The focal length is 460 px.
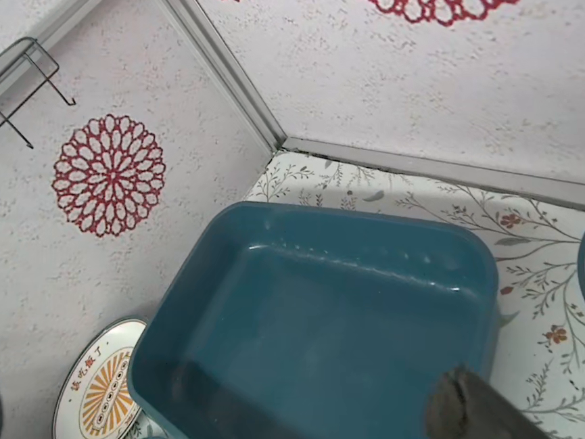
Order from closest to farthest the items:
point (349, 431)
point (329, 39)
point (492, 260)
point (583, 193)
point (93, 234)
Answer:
point (492, 260)
point (349, 431)
point (583, 193)
point (329, 39)
point (93, 234)

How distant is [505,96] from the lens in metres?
0.463

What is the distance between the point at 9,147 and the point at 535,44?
1.927 ft

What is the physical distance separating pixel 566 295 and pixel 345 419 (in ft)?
0.684

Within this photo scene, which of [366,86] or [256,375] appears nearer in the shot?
[256,375]

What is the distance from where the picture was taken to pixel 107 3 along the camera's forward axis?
1.867 feet

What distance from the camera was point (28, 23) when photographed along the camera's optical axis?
51.1 centimetres

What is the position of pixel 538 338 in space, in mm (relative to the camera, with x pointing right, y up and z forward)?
(191, -83, 415)

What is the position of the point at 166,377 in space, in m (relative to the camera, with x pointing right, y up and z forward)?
(-0.152, -0.170, 0.551)

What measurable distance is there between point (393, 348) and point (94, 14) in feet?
1.725

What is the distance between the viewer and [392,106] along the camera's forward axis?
571 mm

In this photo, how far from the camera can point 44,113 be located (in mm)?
554

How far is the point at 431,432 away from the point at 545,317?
1.155 feet

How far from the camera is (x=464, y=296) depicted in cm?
45.0

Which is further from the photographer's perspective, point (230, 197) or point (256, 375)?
point (230, 197)

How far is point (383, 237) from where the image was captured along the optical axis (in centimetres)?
47.6

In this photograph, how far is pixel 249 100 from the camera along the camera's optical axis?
2.429ft

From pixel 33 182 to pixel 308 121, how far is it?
16.28 inches

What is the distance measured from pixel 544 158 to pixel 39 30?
0.586m

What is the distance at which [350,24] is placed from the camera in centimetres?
49.6

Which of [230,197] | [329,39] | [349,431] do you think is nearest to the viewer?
[349,431]

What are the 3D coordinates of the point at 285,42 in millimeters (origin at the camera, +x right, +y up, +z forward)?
(-11, 223, 587)

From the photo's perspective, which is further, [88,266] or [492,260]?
[88,266]
